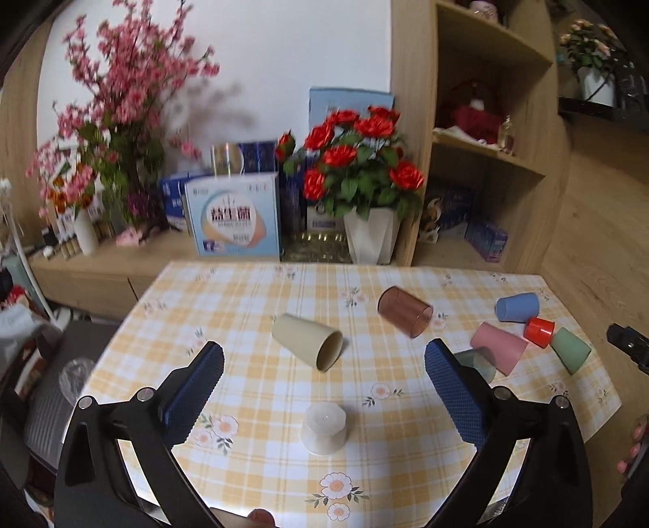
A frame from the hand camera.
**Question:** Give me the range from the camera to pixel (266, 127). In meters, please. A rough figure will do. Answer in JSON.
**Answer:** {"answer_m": 0.78}

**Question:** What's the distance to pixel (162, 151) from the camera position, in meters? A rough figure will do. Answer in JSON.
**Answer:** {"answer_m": 0.75}

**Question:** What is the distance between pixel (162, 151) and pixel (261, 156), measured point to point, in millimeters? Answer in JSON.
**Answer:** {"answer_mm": 469}

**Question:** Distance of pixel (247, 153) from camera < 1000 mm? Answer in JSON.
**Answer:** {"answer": true}

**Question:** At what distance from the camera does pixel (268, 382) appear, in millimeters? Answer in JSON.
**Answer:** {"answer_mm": 359}

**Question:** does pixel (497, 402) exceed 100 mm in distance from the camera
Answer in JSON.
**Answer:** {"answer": false}

